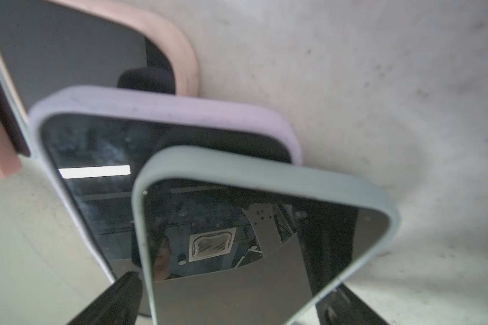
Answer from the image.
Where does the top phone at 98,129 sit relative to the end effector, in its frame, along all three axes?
Left by 3.5 centimetres / up by 7.2 centimetres / back by 1.3 centimetres.
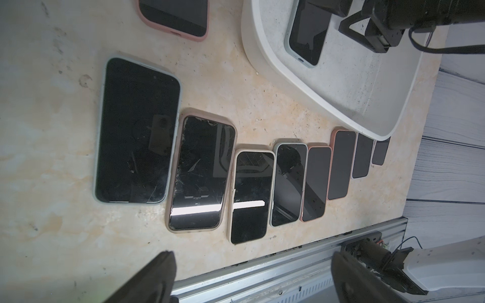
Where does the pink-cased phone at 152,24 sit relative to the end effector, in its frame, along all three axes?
Left by 10.4 centimetres / up by 12.8 centimetres / forward by 16.5 centimetres.
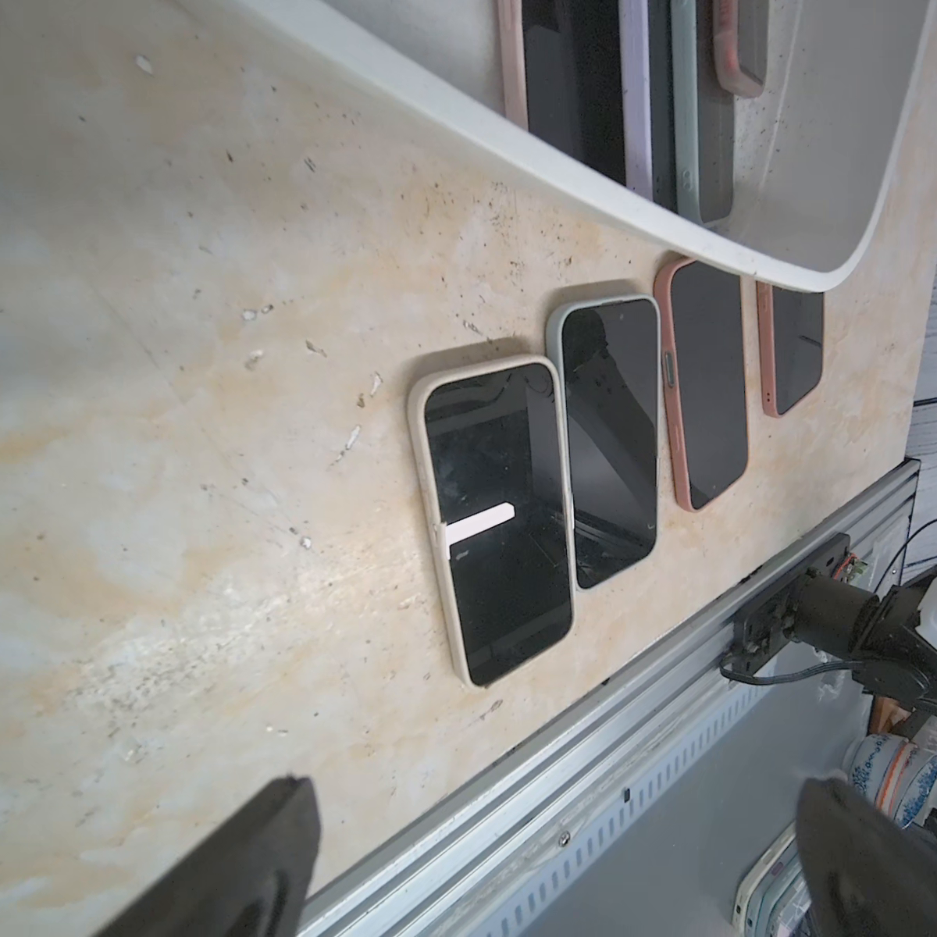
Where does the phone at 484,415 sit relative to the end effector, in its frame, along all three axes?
Left by 2.4 centimetres / up by 1.3 centimetres / forward by 15.7 centimetres.
